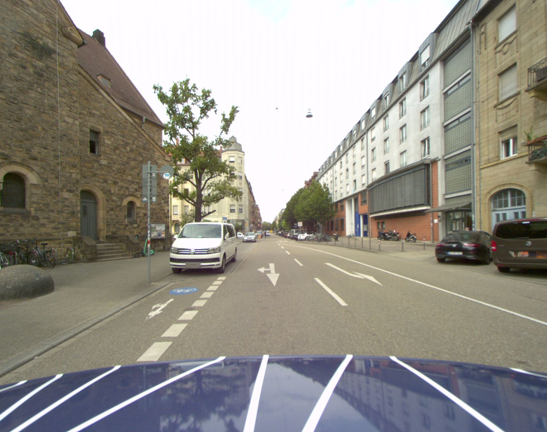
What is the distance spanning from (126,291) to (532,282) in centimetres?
1218

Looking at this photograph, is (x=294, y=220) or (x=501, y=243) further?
(x=294, y=220)

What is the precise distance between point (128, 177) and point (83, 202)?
2989 mm

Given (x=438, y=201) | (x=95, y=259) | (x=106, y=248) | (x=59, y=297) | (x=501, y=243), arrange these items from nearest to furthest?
1. (x=59, y=297)
2. (x=501, y=243)
3. (x=95, y=259)
4. (x=106, y=248)
5. (x=438, y=201)

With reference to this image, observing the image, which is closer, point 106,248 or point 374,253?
point 106,248

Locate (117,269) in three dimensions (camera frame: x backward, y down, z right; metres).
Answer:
(-9.88, 2.23, -6.43)

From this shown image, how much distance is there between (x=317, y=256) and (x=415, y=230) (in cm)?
1398

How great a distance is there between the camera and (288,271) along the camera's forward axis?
33.2 ft

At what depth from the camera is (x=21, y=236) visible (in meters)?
9.54

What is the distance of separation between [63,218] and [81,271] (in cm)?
317

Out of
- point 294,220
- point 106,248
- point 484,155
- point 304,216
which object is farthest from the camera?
point 294,220

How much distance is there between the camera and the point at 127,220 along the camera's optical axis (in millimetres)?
15082

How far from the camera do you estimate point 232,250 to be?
11.0m

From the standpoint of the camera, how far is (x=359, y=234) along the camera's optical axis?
133ft

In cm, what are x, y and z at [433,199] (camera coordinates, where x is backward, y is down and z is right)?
(-2208, -139, 1395)

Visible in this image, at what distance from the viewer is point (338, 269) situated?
1053 cm

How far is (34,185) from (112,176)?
14.2 feet

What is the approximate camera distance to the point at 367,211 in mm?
36410

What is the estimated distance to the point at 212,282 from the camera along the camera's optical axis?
811 cm

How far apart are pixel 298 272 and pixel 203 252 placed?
372 cm

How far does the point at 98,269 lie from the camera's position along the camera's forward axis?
9874 millimetres

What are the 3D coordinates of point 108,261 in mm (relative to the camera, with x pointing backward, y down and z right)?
(-11695, 2219, -8071)

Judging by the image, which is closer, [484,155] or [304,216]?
[484,155]
